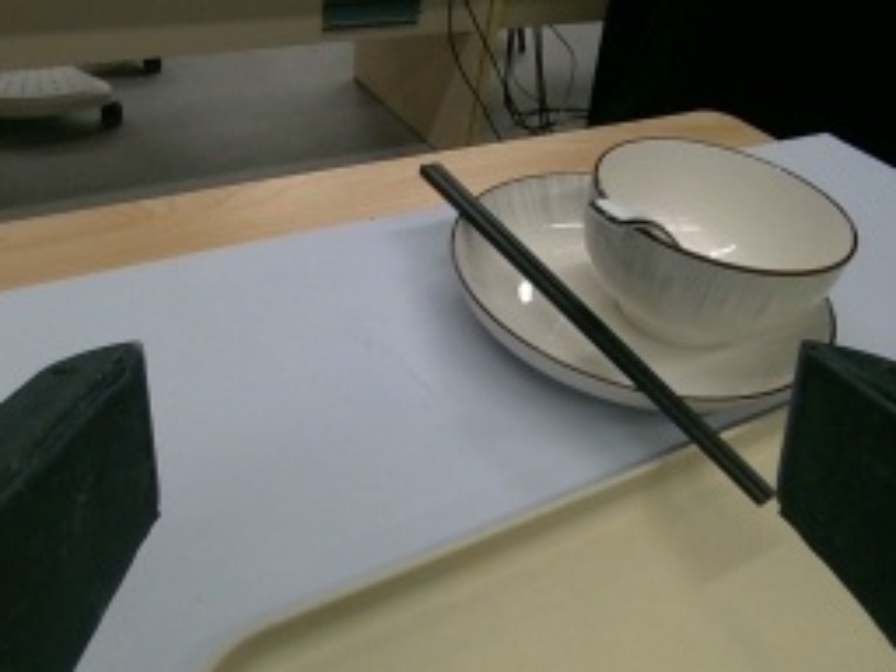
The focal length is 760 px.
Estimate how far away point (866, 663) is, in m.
0.24
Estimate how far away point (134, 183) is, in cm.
160.2
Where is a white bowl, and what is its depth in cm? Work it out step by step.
Position in the image: (715, 274)
Edge pixels: (587, 216), (838, 279)
Span in pixels = √((838 − 587)² + (279 − 216)²) = 259 px
Actual span ≈ 10.2 cm
Distance = focal length × actual span ÷ span in pixels = 760 × 10.2 ÷ 259 = 29.9 cm
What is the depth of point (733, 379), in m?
0.34
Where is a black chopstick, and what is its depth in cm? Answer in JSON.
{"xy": [467, 204], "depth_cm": 37.5}
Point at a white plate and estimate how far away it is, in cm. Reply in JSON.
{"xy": [726, 376], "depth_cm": 34.0}
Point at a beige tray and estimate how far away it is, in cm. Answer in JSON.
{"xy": [631, 624], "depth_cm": 24.8}
